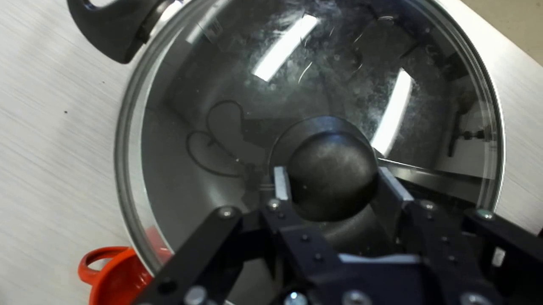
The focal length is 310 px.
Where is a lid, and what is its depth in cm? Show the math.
Pixel: (255, 66)
Opposite edges: (116, 147), (489, 77)
Apparent size = √((489 − 116)² + (147 − 77)²) = 380 px
Real size ≈ 24.7 cm
Distance = focal length × real size ÷ apparent size = 310 × 24.7 ÷ 380 = 20.1 cm
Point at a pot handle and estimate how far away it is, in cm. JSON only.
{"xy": [116, 24], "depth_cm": 18.4}
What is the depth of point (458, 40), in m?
0.21
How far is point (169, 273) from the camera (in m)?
0.09
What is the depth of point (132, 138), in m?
0.20
